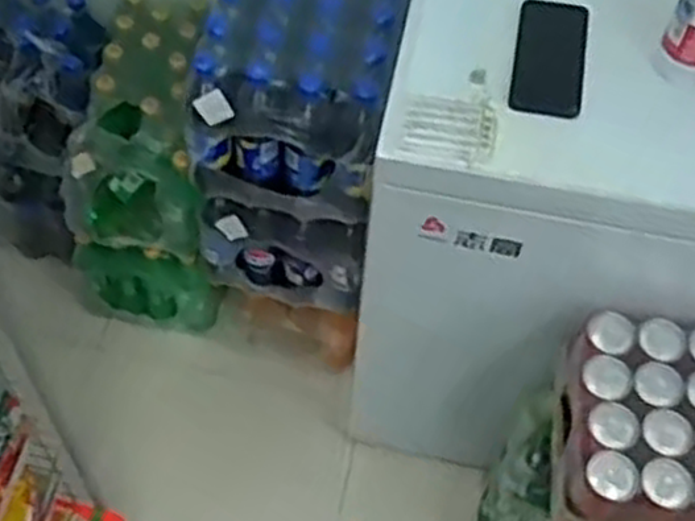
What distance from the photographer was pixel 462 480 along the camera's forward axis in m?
1.66

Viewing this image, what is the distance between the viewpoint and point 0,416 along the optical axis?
1.11 metres

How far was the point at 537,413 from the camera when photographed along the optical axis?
1.32 metres

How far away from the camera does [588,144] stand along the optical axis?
1048 mm

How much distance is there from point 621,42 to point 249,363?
952 millimetres

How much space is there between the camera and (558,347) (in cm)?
127.6

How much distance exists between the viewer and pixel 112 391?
1.70 m

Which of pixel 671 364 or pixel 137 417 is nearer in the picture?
pixel 671 364

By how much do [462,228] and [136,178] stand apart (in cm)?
63.2

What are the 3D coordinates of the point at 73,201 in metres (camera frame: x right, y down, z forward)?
(-0.445, -0.096, 1.545)

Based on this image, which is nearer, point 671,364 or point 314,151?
point 671,364

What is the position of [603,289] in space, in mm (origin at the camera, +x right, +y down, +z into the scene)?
(303, 35, 1163)

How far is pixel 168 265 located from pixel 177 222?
5.27 inches

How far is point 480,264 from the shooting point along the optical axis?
46.22 inches

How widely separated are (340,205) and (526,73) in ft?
1.13

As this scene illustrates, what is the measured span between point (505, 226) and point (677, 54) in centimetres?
25.8

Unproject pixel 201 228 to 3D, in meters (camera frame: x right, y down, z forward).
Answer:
(-0.227, -0.049, 1.483)

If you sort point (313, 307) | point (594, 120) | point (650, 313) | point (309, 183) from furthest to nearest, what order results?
point (313, 307)
point (309, 183)
point (650, 313)
point (594, 120)

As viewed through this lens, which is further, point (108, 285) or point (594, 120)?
point (108, 285)

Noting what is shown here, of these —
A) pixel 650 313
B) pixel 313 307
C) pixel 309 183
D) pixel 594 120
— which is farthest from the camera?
pixel 313 307

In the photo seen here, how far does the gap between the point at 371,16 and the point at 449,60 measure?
0.741ft

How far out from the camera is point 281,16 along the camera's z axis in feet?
4.24

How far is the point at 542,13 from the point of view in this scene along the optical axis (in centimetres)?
114.4
